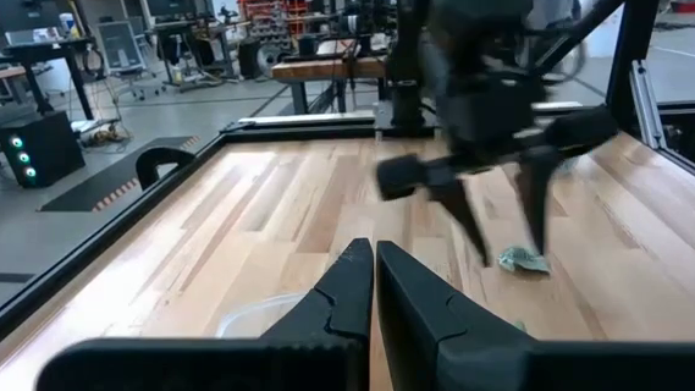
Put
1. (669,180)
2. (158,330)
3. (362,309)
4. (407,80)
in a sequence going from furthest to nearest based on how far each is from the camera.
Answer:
1. (407,80)
2. (669,180)
3. (158,330)
4. (362,309)

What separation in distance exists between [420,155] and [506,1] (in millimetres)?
390

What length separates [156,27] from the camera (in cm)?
419.5

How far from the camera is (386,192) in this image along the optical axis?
0.331 meters

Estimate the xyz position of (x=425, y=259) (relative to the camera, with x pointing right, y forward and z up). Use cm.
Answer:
(8.1, 41.3, -6.7)

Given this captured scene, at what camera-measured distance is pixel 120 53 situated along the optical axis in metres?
4.086

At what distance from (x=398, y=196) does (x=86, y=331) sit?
0.314 m

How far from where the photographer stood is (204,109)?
3.819 meters

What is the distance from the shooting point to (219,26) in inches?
172.87

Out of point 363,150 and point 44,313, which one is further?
point 363,150

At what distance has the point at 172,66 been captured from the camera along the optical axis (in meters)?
4.458

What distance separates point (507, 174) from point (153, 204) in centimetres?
51.3

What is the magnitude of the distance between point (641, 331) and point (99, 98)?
5.033m

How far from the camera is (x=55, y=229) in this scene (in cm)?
212.7

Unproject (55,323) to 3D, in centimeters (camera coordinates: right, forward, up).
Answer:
(-28.0, 37.1, -12.2)

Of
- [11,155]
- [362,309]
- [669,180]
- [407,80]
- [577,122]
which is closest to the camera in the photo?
[362,309]

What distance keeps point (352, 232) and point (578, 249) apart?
0.783 ft

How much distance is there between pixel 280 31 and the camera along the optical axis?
402.0 centimetres

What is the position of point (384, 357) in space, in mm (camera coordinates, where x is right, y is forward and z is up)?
(28, 303, -124)

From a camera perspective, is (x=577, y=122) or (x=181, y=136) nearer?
(x=577, y=122)

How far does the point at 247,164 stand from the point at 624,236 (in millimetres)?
555

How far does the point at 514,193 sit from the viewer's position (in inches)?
20.32

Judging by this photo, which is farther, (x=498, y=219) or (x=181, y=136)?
(x=181, y=136)
